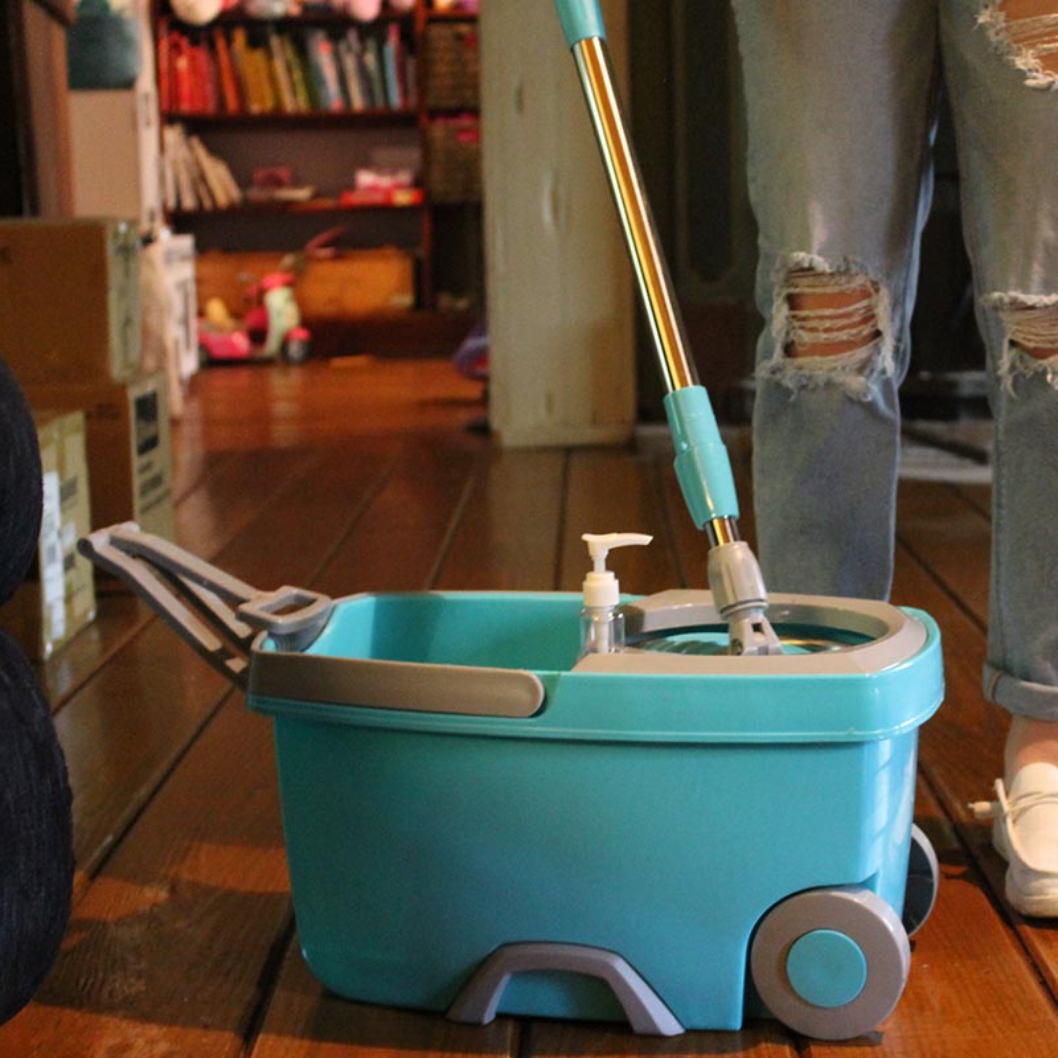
Q1. Next: the teal mop handle grip at (700, 455) or the cardboard box at (57, 538), which is closer to the camera? Format: JSON
A1. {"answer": "teal mop handle grip"}

Q2. In this picture, how far from the camera is the teal mop bucket at (587, 800)? Give it in metres. A rough figure will do. Format: JSON
A2. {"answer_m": 1.8}

Q3. What does the teal mop bucket at (587, 800) measure lengthwise? Give it in metres. A rough figure will do. Format: JSON
A3. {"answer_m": 0.6}

